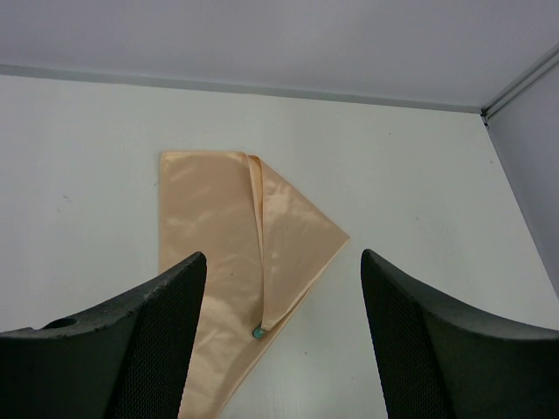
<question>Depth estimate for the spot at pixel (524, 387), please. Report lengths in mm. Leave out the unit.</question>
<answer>52</answer>
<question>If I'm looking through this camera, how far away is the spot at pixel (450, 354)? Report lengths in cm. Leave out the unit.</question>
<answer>7</answer>
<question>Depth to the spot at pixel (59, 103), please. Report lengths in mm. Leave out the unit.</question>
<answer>572</answer>
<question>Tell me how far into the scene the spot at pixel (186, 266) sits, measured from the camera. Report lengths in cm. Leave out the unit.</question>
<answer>12</answer>
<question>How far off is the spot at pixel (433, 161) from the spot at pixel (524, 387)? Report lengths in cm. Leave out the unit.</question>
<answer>77</answer>
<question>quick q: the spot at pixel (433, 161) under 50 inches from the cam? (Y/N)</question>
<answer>Y</answer>
